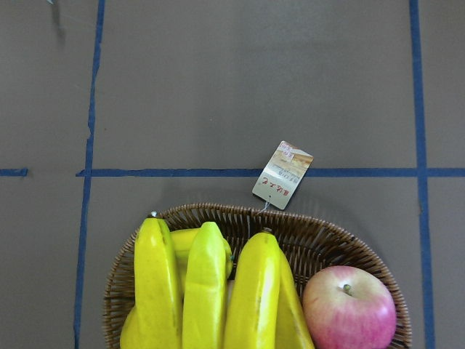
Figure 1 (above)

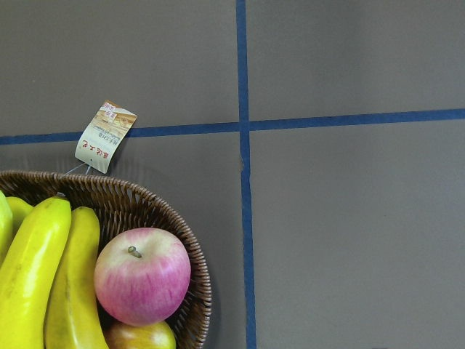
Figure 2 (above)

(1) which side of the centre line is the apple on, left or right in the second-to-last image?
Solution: right
